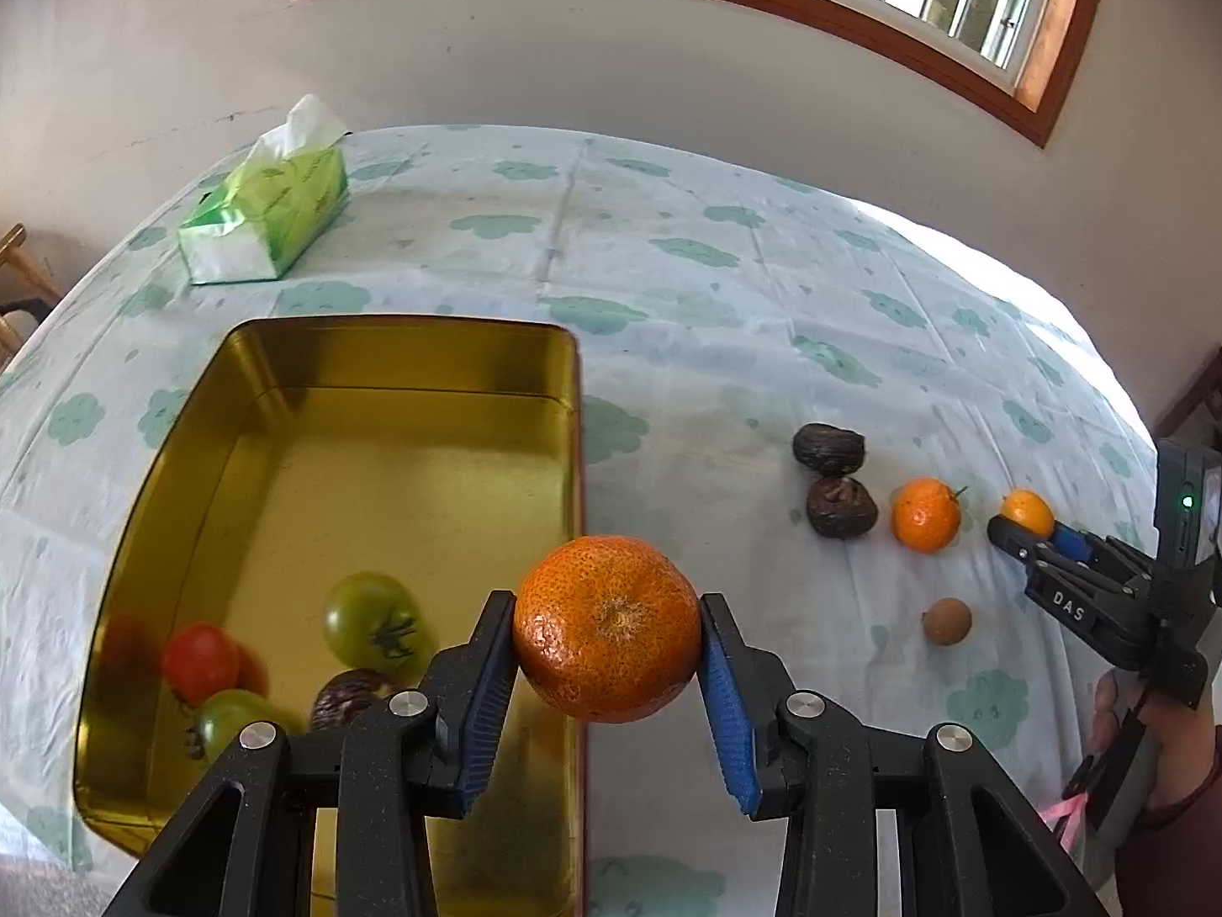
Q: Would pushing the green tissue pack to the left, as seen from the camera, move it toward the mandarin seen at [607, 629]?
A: no
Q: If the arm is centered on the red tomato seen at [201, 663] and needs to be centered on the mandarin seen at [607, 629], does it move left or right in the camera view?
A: right
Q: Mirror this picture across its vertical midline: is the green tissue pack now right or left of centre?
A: right
